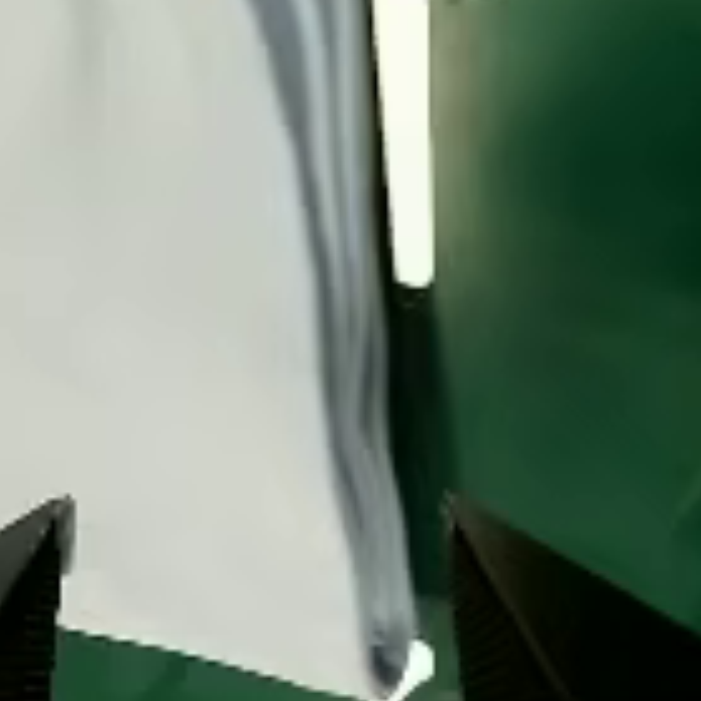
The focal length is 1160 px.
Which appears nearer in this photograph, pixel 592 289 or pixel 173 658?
pixel 592 289

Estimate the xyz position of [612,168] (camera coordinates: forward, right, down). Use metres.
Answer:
(0.184, 0.040, -0.028)

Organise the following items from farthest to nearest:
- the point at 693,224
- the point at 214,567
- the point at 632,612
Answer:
the point at 214,567, the point at 693,224, the point at 632,612

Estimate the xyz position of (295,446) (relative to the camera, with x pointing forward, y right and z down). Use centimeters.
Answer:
(23.2, -1.1, 1.9)

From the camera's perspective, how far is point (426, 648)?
245 millimetres

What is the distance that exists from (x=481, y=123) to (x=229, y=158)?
0.047 m

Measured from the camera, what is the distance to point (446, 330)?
0.684 feet

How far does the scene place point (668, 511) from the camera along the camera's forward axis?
21.0 cm

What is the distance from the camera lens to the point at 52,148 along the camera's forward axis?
0.725 ft

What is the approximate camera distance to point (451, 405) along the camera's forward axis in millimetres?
215

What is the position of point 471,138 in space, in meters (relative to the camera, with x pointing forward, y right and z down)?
(0.190, 0.019, -0.034)

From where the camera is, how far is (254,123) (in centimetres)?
20.2

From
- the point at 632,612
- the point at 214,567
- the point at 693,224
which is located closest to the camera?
the point at 632,612

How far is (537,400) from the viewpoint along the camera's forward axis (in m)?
0.209

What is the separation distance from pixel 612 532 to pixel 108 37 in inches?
5.00

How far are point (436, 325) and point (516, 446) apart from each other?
0.027m

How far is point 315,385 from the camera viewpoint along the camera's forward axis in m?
0.224

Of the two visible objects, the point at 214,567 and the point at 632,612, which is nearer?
the point at 632,612

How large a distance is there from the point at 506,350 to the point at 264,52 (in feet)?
0.216

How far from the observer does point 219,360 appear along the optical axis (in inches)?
9.05

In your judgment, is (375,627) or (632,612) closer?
(632,612)

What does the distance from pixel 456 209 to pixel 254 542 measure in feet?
0.299
